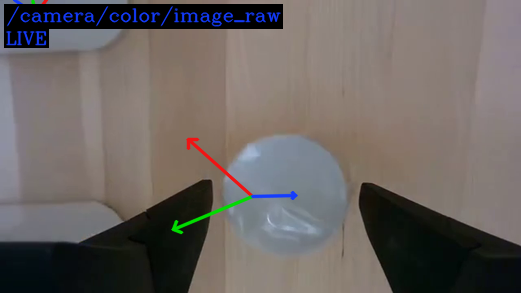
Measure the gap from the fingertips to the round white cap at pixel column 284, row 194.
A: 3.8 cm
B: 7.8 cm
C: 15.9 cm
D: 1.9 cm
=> D
